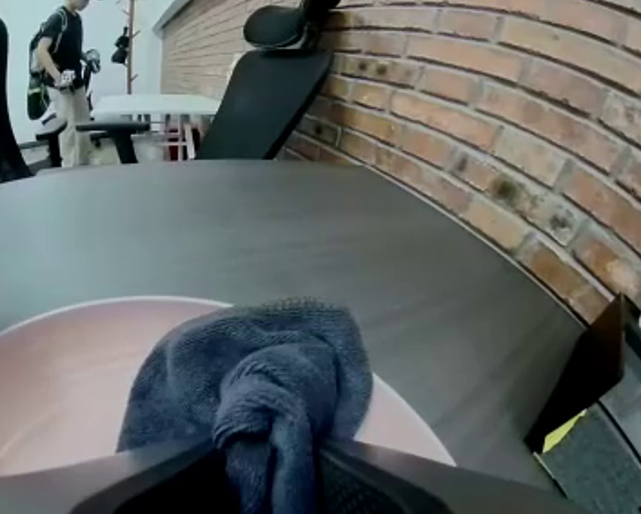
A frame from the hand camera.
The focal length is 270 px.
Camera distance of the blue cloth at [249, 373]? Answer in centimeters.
9.2cm.
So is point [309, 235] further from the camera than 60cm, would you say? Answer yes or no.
No.
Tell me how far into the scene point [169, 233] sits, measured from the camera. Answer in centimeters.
23.1cm.
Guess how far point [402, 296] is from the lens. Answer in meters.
0.245m.
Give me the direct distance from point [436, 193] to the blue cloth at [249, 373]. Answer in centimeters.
51.5cm.
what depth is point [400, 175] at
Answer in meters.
0.573m.
